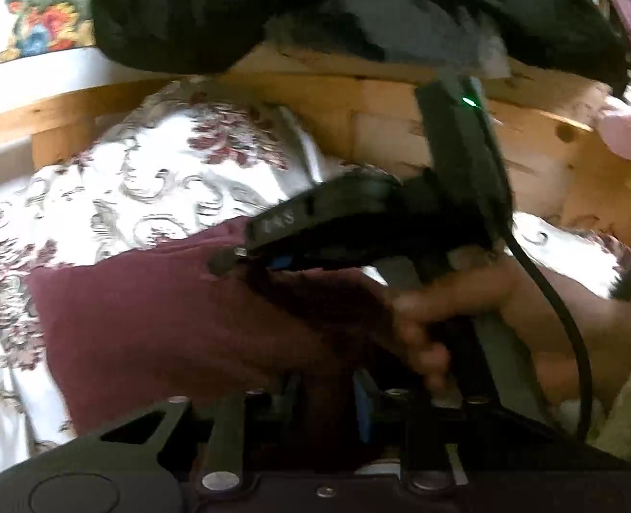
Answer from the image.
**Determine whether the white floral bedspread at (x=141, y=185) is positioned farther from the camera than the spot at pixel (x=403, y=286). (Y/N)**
Y

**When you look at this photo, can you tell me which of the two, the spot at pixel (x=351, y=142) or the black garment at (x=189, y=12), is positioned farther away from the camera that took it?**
Checking the spot at pixel (x=351, y=142) against the black garment at (x=189, y=12), the farther from the camera turns out to be the spot at pixel (x=351, y=142).

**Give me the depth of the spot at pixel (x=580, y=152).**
The distance from the camera to the spot at pixel (x=580, y=152) comes out to 0.332 meters.

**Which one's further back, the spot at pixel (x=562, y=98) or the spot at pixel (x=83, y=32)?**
Comparing how far the spot at pixel (x=562, y=98) and the spot at pixel (x=83, y=32) are from the camera, the farther is the spot at pixel (x=83, y=32).

